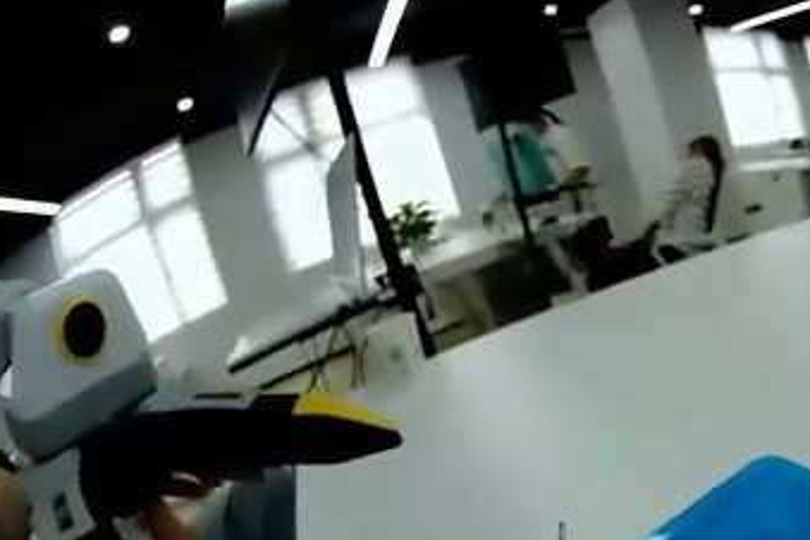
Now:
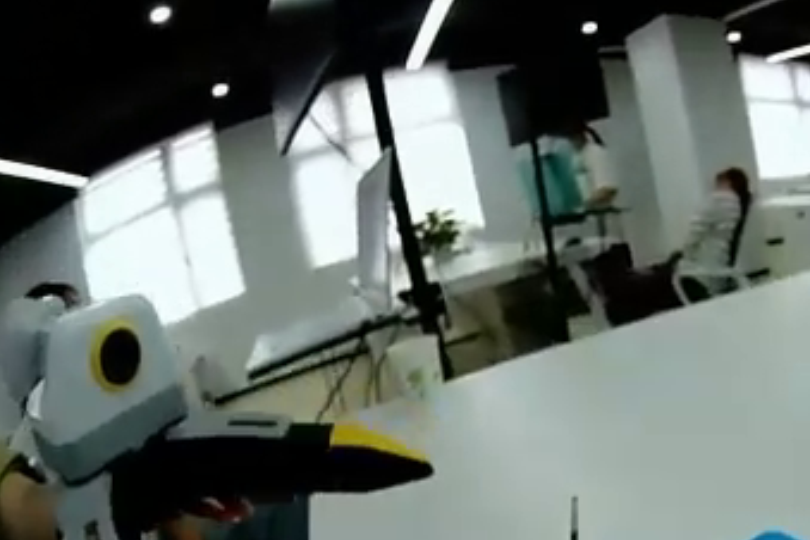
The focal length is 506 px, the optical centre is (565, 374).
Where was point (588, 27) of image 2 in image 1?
[549, 9]
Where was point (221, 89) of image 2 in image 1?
[185, 103]
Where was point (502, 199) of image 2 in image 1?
[475, 186]
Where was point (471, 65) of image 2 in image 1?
[434, 58]
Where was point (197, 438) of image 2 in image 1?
[164, 411]
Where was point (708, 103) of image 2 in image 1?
[675, 76]
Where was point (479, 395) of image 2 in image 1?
[461, 366]
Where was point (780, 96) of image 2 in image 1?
[746, 65]
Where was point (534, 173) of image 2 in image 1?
[503, 155]
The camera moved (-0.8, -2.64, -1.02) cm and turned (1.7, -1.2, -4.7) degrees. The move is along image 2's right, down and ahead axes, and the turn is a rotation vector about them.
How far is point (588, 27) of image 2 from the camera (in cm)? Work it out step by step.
Match in image 1: (549, 9)
Lens distortion: too large to triangulate
Depth by eye ≈ 377.2 cm
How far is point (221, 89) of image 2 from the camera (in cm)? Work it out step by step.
Match in image 1: (185, 103)
Lens distortion: too large to triangulate
Depth by eye ≈ 288.6 cm
